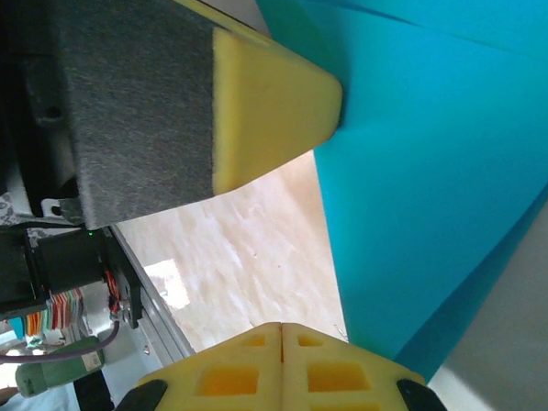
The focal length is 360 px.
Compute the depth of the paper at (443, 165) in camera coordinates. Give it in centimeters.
7.6 centimeters

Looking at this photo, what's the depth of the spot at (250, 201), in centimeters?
14.7 centimeters

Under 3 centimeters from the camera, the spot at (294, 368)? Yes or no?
no

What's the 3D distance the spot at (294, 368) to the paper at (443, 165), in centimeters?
5.1 centimeters

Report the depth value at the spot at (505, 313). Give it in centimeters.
7.5 centimeters

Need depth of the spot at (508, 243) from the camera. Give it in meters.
0.069 meters

